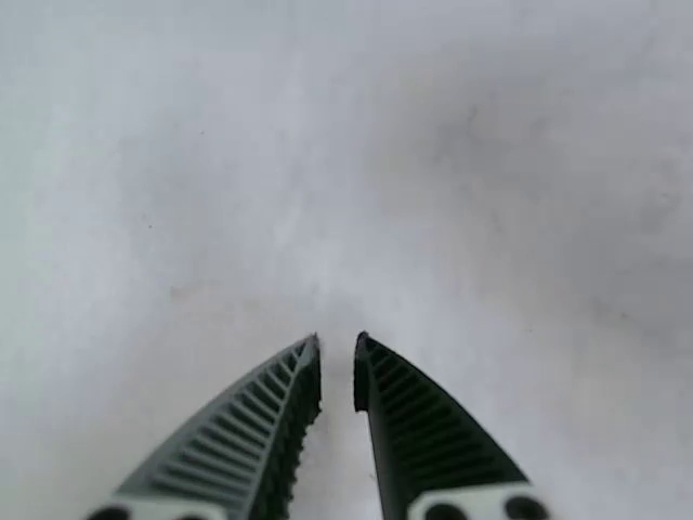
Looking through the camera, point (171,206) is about 182 mm away.
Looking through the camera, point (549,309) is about 142 mm away.
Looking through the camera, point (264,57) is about 188 mm away.
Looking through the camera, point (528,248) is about 147 mm away.
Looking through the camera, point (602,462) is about 130 mm away.
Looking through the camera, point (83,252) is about 187 mm away.
